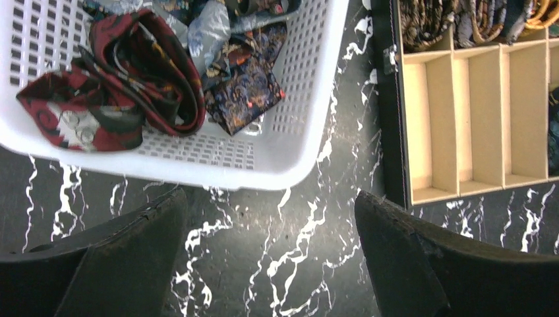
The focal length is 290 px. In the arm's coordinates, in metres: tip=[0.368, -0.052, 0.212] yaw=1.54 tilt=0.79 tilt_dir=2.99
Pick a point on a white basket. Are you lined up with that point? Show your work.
White basket: pixel (261, 160)
Where the gripper would land, going straight down: (257, 172)
Offset right in the picture ≈ 0.005 m
Offset up in the picture ≈ 0.007 m
Picture right, in the arm's axes = (cos(yaw), sin(yaw)) = (cos(1.54), sin(1.54)) = (0.031, 1.000)
Picture up, in the arm's axes = (-sin(yaw), cos(yaw)) = (-1.000, 0.031)
Move = offset right * picture right + offset up * picture up = 0.005 * (0.031, 1.000) + 0.007 * (-1.000, 0.031) = (-0.007, 0.005) m
New position = tip + move = (0.368, -0.052) + (-0.007, 0.005) = (0.361, -0.047) m
Length of the move = sqrt((-0.007)^2 + 0.005^2) = 0.009 m
Lined up (within 0.02 m)? 0.009 < 0.02, so yes
